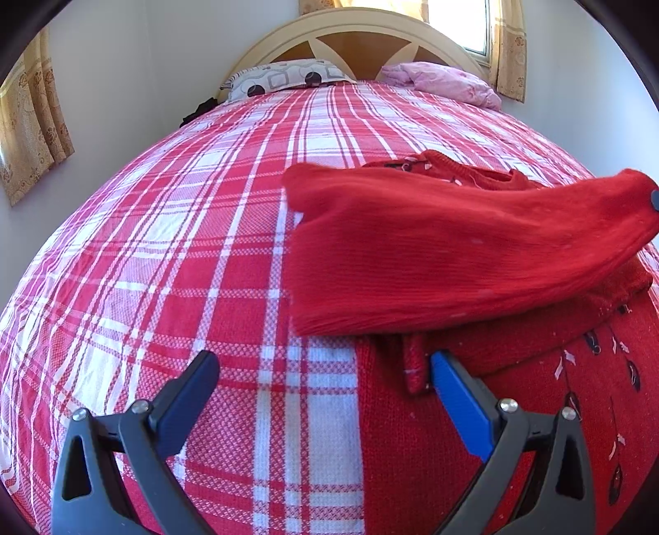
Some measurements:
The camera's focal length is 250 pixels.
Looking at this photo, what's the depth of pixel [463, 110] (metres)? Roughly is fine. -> 0.61 m or so.
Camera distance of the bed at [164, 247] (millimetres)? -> 190 mm, roughly.
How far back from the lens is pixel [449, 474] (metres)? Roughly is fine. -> Pixel [449, 474] sits about 0.07 m away.
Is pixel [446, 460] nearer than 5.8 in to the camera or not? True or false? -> True.
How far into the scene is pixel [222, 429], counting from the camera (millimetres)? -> Roughly 96 mm.
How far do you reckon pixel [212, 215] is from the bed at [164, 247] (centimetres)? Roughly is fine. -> It comes to 5 cm.
